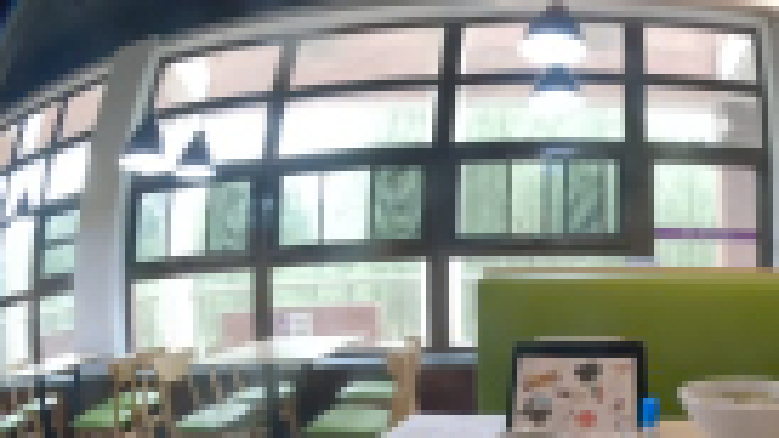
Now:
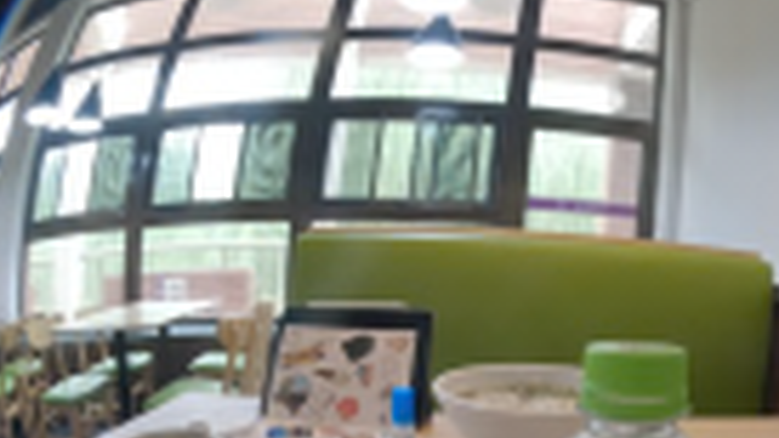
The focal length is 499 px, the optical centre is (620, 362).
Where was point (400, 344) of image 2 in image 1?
[622, 368]
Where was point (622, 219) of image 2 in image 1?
[743, 242]
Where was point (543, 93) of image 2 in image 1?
[657, 128]
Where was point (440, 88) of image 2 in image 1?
[560, 128]
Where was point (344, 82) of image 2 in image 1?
[463, 126]
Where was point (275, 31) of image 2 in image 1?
[384, 79]
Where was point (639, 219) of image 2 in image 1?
[760, 242]
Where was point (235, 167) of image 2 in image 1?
[366, 210]
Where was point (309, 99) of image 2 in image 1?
[433, 144]
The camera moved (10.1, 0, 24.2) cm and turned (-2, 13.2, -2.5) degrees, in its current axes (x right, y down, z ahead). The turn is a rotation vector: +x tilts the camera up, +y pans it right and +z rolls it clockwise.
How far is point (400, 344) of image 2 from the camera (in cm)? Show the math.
Same point in image 1: (622, 368)
Lens distortion: too large to triangulate
Depth ≈ 64.4 cm
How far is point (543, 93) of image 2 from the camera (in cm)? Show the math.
Same point in image 1: (657, 128)
Lens distortion: too large to triangulate
Depth ≈ 286.7 cm
